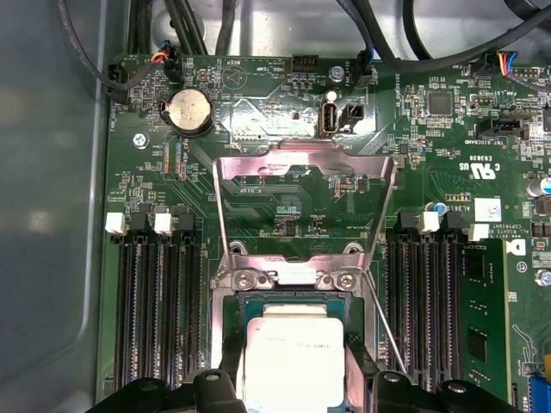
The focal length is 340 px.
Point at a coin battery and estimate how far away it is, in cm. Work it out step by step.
Location: (188, 113)
Opposite edges: (172, 94), (207, 130)
Size in the image = sqrt((207 - 172)^2 + (130 - 94)^2) = 50 px
Actual size ≈ 2.3 cm
Distance = focal length * actual size / size in the image = 340 * 2.3 / 50 = 15.6 cm
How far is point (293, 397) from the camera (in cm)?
14.8
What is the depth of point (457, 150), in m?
0.167
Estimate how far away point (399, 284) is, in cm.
15.9
